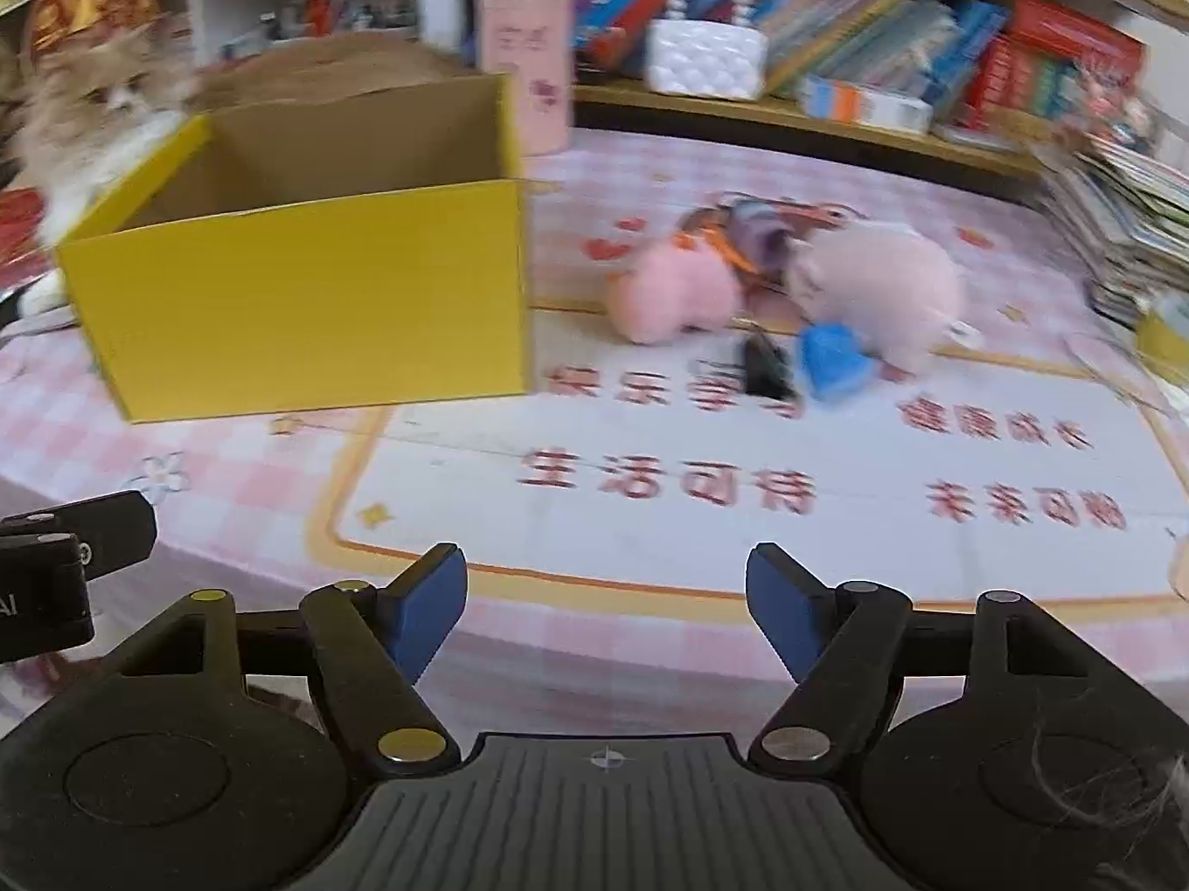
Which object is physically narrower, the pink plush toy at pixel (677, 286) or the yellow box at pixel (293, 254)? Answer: the pink plush toy
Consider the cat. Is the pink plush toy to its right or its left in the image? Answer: right
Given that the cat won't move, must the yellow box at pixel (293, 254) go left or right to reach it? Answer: left
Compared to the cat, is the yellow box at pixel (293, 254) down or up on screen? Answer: down
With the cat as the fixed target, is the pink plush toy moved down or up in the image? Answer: up
